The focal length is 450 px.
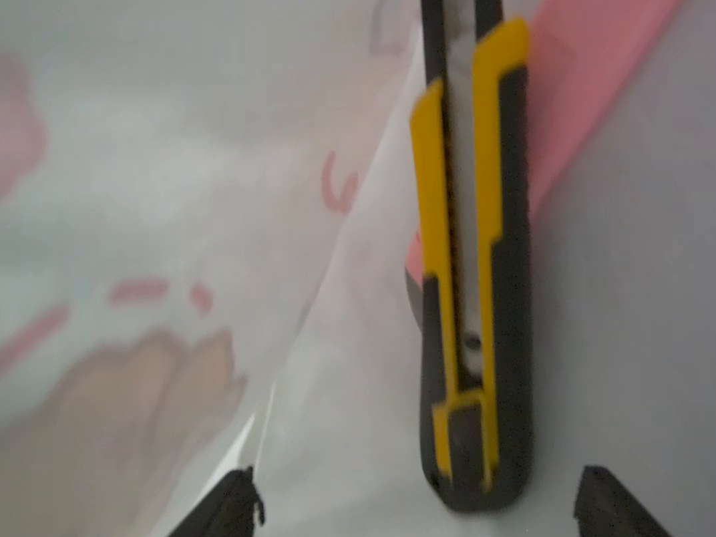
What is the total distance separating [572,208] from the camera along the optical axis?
0.115m

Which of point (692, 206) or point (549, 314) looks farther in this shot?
point (549, 314)

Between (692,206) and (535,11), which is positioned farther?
(535,11)

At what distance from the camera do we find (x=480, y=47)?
101 millimetres

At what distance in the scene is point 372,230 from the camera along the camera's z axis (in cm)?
19.5

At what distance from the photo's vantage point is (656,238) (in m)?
0.098

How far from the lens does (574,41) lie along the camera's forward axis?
0.109m

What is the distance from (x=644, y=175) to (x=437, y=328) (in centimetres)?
6.5

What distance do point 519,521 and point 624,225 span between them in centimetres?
9.5

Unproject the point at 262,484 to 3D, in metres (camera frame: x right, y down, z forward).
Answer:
(-0.059, 0.128, 0.301)

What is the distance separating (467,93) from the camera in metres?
0.109

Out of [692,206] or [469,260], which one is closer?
[692,206]

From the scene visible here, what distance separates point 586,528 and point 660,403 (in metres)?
0.035

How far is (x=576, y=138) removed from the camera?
0.367ft

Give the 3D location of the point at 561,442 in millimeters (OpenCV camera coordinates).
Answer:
(59, 47, 128)

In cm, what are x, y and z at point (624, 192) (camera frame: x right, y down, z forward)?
(6.5, -1.7, 10.3)

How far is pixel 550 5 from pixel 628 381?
0.308 ft

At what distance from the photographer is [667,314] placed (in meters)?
0.099

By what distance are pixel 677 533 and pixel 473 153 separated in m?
0.098

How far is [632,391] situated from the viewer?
0.108 meters

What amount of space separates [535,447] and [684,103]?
9.7 cm
